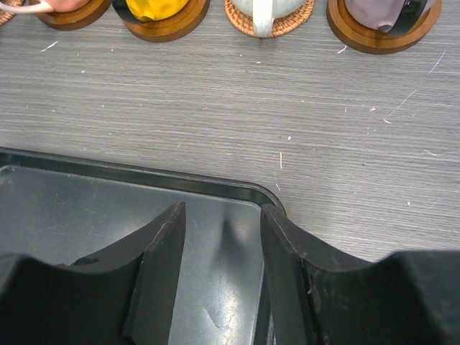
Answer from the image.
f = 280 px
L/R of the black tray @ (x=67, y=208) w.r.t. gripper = Left
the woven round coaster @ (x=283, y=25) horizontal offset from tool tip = 6.4 cm to the right
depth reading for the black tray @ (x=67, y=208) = 29.5 cm
